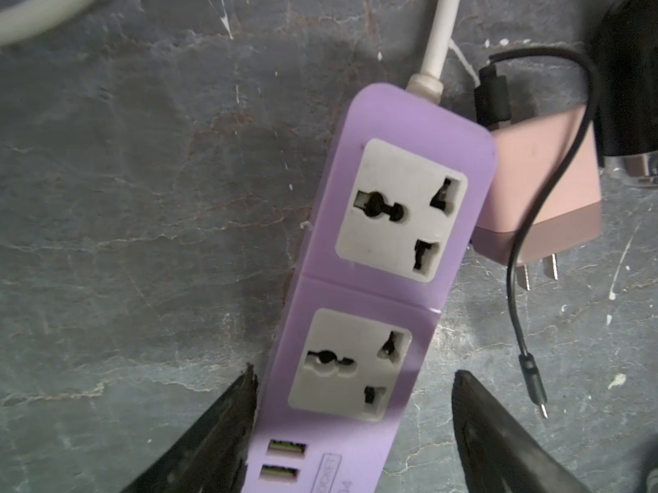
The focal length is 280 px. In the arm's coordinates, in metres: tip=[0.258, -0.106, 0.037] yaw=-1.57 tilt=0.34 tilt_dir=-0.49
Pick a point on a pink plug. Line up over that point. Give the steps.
Pink plug: pixel (520, 177)
Going straight down, the gripper lands at: (354, 391)
Gap right in the image ~ 0.056 m
Gap up in the image ~ 0.068 m
Image right, in the arm's axes = (cos(yaw), sin(yaw)) = (cos(-1.57), sin(-1.57)) = (0.001, -1.000)
Image up, in the arm's axes = (-sin(yaw), cos(yaw)) = (1.000, 0.001)
Move = gap right * image right + gap up * image up = 0.056 * (0.001, -1.000) + 0.068 * (1.000, 0.001) = (0.068, -0.056) m
Goal = tip + move = (0.258, -0.106) + (0.068, -0.056) = (0.326, -0.162) m
Length of the move = sqrt(0.068**2 + (-0.056)**2) = 0.088 m
Already lined up (within 0.02 m)? 0.088 >= 0.02, so no
